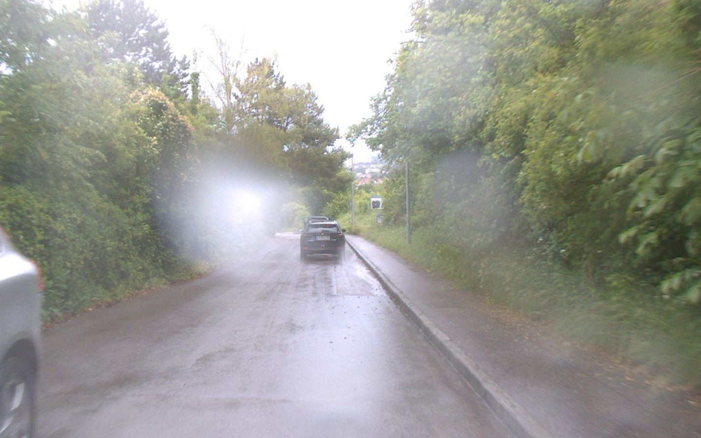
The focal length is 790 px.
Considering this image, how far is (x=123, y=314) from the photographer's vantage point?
12.8m

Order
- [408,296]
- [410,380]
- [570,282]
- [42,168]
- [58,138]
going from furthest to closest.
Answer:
[408,296] > [42,168] > [58,138] > [570,282] > [410,380]

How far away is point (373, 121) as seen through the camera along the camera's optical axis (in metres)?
24.1

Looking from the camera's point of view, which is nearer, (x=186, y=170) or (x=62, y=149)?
(x=62, y=149)

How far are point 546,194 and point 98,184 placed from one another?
9.11 metres

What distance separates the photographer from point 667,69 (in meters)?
6.48

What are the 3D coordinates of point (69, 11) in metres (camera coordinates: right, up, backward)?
(-3.89, 2.73, -10.89)

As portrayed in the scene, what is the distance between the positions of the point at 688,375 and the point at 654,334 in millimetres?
853

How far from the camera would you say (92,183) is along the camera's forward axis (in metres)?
13.1

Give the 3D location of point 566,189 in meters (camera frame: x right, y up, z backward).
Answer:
(2.43, 0.32, -8.97)

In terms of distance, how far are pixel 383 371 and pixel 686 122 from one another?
13.2 feet

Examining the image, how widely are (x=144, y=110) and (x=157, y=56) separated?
127 ft

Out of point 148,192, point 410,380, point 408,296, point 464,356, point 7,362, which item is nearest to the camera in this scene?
point 7,362

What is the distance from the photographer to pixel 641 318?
7615mm

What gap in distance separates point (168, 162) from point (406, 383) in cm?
1121

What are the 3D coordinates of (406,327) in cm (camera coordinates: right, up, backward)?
(83, -156, -1198)

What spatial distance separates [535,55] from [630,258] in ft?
17.0

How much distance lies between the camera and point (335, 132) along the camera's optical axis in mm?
59706

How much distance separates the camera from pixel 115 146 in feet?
47.3

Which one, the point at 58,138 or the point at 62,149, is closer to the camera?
the point at 58,138

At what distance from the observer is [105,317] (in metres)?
12.2

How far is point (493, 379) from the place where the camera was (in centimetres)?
732
